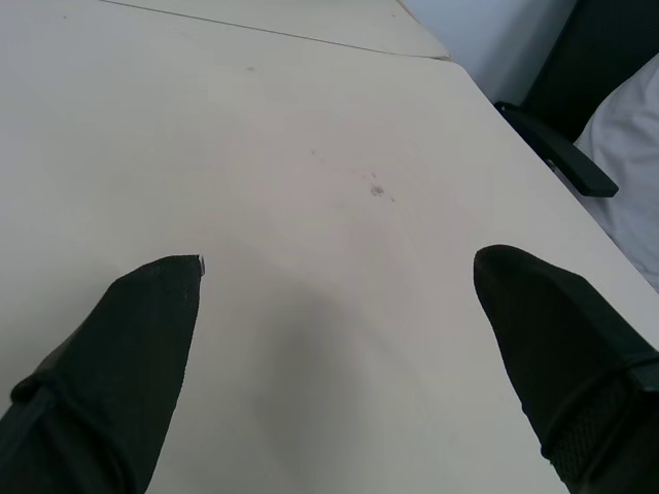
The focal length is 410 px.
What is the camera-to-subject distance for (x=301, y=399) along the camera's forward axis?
0.12 meters

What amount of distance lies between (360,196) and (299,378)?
0.10 m

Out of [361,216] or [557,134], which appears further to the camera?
[557,134]

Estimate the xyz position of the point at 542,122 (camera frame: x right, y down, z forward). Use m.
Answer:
(0.438, -0.249, 0.807)

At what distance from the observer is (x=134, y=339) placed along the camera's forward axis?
63 millimetres

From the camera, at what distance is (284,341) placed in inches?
4.99

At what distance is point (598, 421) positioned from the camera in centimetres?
6.1

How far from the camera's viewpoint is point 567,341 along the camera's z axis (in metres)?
0.07

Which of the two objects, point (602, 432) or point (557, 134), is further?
point (557, 134)

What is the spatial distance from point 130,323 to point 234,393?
52 millimetres

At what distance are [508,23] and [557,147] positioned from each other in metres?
0.29

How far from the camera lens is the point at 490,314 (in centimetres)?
9.3

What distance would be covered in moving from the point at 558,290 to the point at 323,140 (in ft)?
0.53

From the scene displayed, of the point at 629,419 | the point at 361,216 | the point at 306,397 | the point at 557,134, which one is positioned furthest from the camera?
the point at 557,134

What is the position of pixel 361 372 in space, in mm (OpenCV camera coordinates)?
(12, 40, 130)

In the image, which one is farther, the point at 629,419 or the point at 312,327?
the point at 312,327

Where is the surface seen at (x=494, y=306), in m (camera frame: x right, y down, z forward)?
(0.038, 0.013, 0.089)

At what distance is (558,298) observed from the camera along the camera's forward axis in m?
0.07

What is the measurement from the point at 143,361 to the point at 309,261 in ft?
0.30

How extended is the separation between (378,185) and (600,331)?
5.86 inches

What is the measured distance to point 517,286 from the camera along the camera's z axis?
0.08 m

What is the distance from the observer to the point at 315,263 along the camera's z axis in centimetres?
15.2

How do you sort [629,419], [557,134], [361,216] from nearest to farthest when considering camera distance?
[629,419], [361,216], [557,134]
